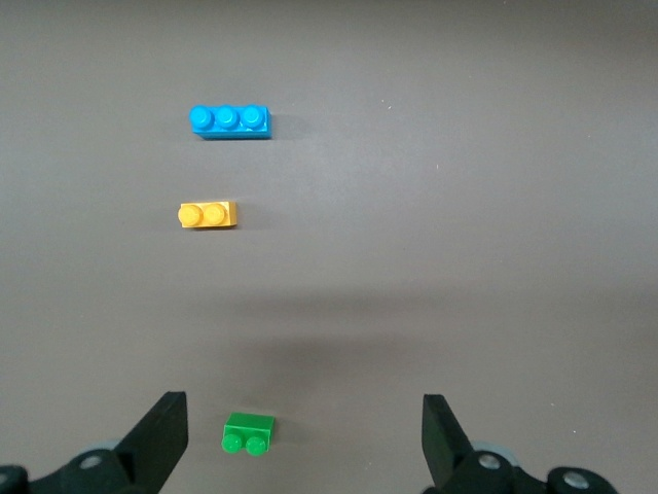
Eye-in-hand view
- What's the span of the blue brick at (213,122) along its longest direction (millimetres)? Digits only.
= 96
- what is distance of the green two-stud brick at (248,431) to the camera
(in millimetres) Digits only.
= 531
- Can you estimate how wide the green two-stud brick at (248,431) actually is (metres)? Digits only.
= 0.062
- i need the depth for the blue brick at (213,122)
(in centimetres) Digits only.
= 49.6
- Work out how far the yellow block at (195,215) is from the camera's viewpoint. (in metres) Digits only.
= 0.492
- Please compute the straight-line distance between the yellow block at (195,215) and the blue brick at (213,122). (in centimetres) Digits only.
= 11.8
